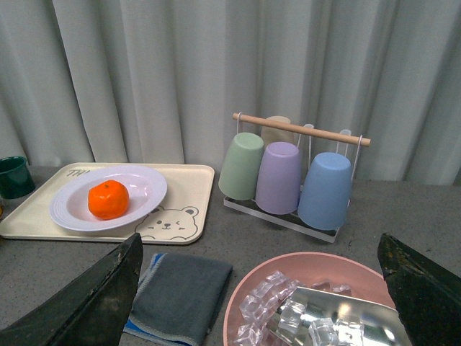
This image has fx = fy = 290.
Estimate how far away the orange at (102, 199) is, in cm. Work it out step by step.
True span ≈ 7.1 cm
Endpoints: (88, 199), (128, 199)
Span in the image = 128 - 88 = 40 px
Distance = focal length × true span / span in the image = 290 × 7.1 / 40 = 51.5 cm
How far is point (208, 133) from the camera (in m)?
0.68
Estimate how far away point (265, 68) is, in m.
0.62
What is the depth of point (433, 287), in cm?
7.5
